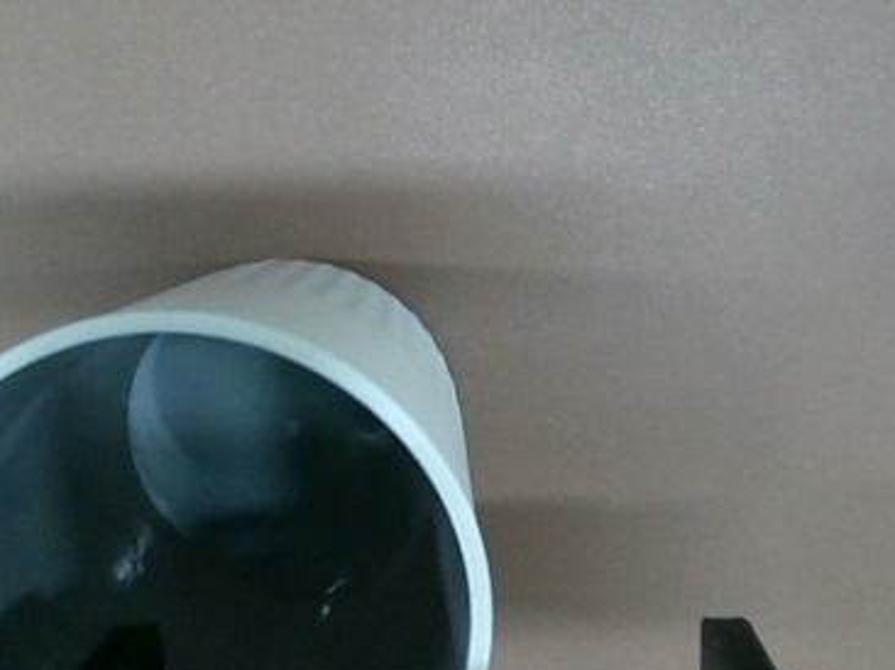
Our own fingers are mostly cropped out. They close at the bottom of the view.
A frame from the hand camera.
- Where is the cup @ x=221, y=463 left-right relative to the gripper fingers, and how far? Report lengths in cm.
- Roughly 5.0 cm left.
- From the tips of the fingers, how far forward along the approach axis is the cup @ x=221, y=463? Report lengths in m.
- 0.052 m or so.
